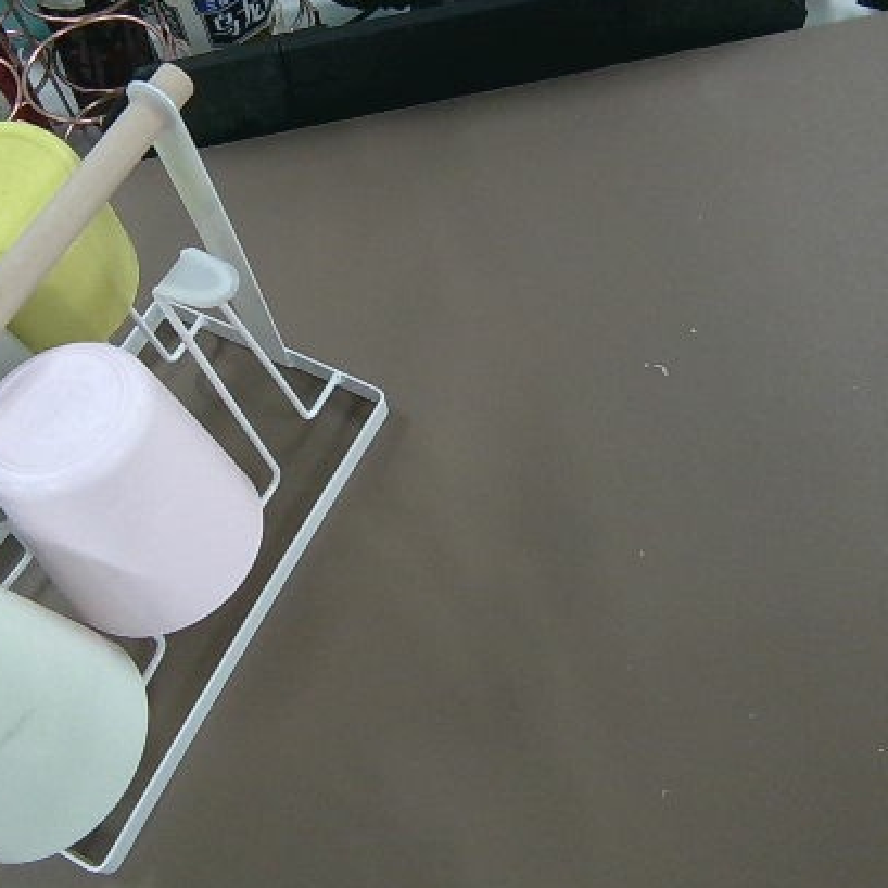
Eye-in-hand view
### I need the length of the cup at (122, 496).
100 millimeters

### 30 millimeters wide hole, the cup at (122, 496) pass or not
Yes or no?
no

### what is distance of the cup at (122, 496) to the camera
295 millimeters

